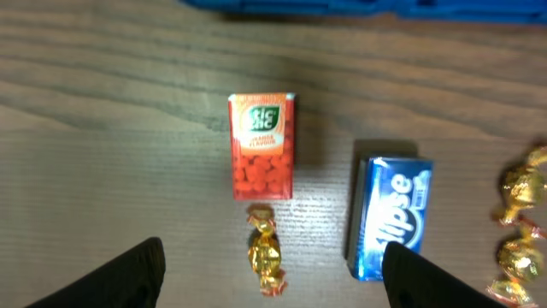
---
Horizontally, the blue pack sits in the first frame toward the right.
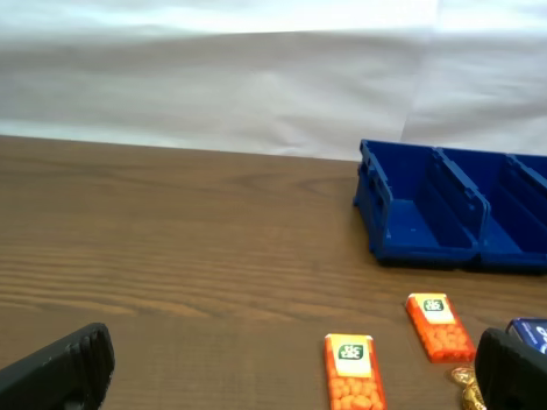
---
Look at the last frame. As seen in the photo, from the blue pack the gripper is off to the left.
